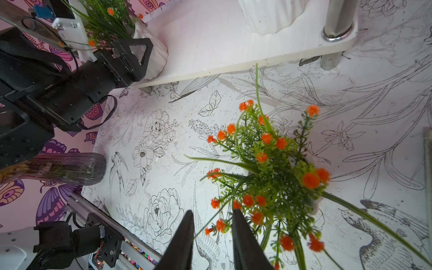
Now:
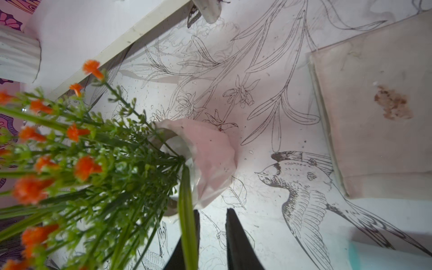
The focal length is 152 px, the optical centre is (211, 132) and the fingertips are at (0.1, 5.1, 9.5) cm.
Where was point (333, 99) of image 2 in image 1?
out of view
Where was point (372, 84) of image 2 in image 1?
out of view
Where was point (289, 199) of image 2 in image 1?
[370, 244]
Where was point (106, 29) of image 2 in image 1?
[238, 51]
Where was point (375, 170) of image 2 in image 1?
out of view
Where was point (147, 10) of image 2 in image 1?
[287, 50]
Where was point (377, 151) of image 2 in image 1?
out of view
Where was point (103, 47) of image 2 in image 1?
[231, 63]
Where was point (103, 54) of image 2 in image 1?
[228, 68]
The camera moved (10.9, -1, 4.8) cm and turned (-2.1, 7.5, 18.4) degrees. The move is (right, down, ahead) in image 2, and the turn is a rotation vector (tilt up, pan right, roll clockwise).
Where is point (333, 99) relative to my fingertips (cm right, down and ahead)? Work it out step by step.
In image 1: out of view, so can't triangulate
Depth by eye ≈ 13.8 cm
Right of the camera ≈ 11.1 cm
Down from the camera ≈ -2.8 cm
Offset = (right, down, depth) − fingertips = (11.1, -2.8, 13.8) − (0.1, 5.1, 9.5) = (11.0, -7.9, 4.3) cm
Between the fingers? no
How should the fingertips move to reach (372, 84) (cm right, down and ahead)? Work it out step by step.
In image 1: out of view, so can't triangulate
Depth by eye ≈ 12.7 cm
Right of the camera ≈ 13.5 cm
Down from the camera ≈ -3.7 cm
Offset = (right, down, depth) − fingertips = (13.5, -3.7, 12.7) − (0.1, 5.1, 9.5) = (13.4, -8.8, 3.2) cm
Between the fingers? no
